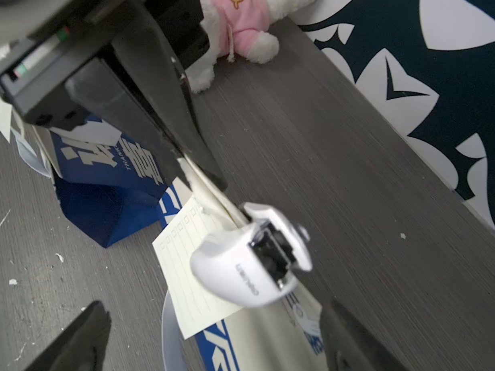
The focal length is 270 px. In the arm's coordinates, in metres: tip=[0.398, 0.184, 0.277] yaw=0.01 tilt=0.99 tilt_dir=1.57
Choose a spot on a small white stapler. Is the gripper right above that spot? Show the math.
Small white stapler: pixel (253, 258)
Going straight down, the gripper lands at: (223, 318)
Gap right in the image ≈ 0.009 m
Gap up in the image ≈ 0.014 m
Image right, in the arm's axes = (cos(yaw), sin(yaw)) = (cos(0.01), sin(0.01)) = (1.000, 0.010)
Image up, in the arm's axes = (-sin(yaw), cos(yaw)) = (-0.010, 1.000)
Move = gap right × image right + gap up × image up = 0.009 × (1.000, 0.010) + 0.014 × (-0.010, 1.000) = (0.009, 0.014) m
New position = tip + move = (0.398, 0.184) + (0.009, 0.014) = (0.407, 0.198) m
Length of the move = √(0.009² + 0.014²) = 0.017 m
Lined up (within 0.02 m)? 0.017 < 0.02, so yes
